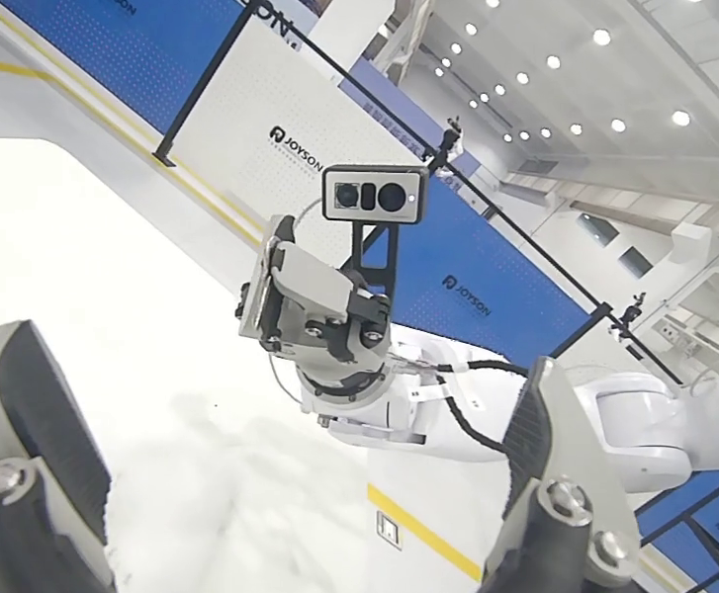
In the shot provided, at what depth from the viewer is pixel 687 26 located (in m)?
4.743

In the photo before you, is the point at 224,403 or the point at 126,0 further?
the point at 126,0

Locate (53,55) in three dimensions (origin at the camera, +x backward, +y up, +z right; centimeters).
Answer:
(-305.3, 164.0, -205.3)

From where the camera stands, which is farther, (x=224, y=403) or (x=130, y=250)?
(x=130, y=250)

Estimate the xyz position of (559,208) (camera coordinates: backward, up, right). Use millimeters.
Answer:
(-6943, 1205, 2740)

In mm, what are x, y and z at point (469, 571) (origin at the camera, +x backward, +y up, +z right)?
(-2115, -1268, 513)

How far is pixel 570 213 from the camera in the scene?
6.668 meters

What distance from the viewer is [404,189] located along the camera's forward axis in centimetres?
31.0

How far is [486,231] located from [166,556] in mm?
3163

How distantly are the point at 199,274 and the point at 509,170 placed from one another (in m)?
7.463

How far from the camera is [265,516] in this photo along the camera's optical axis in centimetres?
38.8

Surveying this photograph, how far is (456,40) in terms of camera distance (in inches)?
270.74

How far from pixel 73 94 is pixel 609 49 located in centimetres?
559.7

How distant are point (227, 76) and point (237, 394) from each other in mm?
2968

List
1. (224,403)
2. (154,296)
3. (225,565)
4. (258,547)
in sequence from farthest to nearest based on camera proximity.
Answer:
(154,296) > (224,403) > (258,547) > (225,565)

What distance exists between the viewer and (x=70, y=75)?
121.22 inches

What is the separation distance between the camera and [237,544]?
0.339 meters

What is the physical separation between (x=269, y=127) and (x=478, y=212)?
144.6 cm

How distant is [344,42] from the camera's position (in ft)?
17.471

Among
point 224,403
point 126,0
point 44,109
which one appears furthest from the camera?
point 126,0

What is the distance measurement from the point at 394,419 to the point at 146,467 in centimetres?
20.0

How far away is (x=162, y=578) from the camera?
0.886 ft
